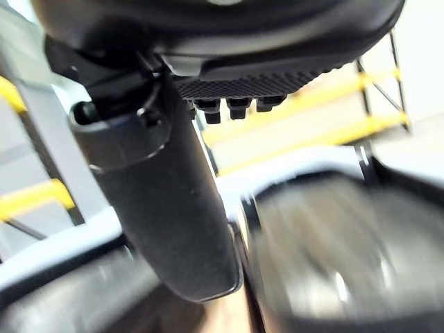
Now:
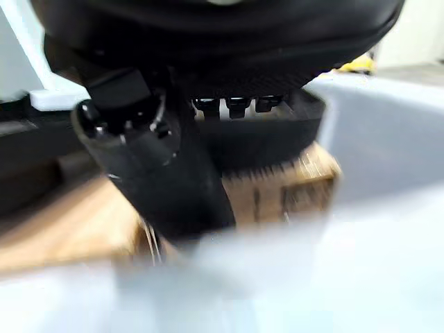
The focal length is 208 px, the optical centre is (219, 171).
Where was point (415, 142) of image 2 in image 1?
out of view
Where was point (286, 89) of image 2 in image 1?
on the gripper
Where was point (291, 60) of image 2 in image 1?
on the gripper
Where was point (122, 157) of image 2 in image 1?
on the gripper
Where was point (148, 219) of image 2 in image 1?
on the gripper
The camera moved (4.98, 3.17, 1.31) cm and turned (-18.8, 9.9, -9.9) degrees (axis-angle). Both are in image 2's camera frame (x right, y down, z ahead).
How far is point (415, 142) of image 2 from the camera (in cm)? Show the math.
In image 1: out of view, so can't triangulate
Depth by eye ~ 11.6 cm
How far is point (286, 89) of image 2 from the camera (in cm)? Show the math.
In image 1: it moves with the camera, so can't triangulate
Depth by eye ~ 6.9 cm
